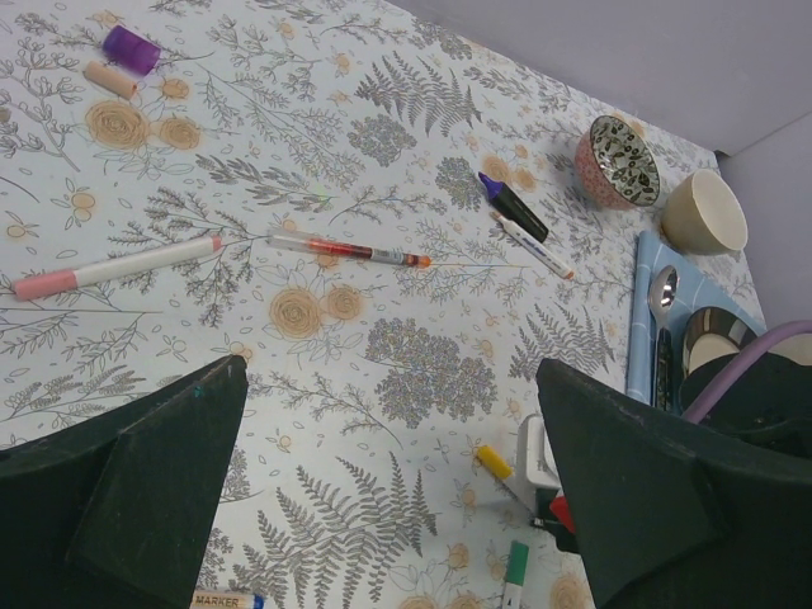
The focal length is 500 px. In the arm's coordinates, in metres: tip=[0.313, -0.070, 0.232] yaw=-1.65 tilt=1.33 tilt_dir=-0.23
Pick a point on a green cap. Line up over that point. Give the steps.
Green cap: pixel (517, 563)
Spot straight below the gripper: (227, 450)
Gap right in the picture ≈ 0.231 m
Gap up in the picture ≈ -0.073 m
Picture right, in the arm's axes = (cos(yaw), sin(yaw)) = (cos(-1.65), sin(-1.65)) = (-0.079, -0.997)
Picture up, in the arm's axes = (-sin(yaw), cos(yaw)) = (0.997, -0.079)
Move = gap right × picture right + gap up × picture up = 0.231 × (-0.079, -0.997) + (-0.073) × (0.997, -0.079) = (-0.091, -0.225) m
New position = tip + move = (0.313, -0.070) + (-0.091, -0.225) = (0.222, -0.295) m
Distance to move = √((-0.091)² + (-0.225)²) = 0.243 m
Lined up to begin with (within 0.02 m)? 0.243 ≥ 0.02, so no
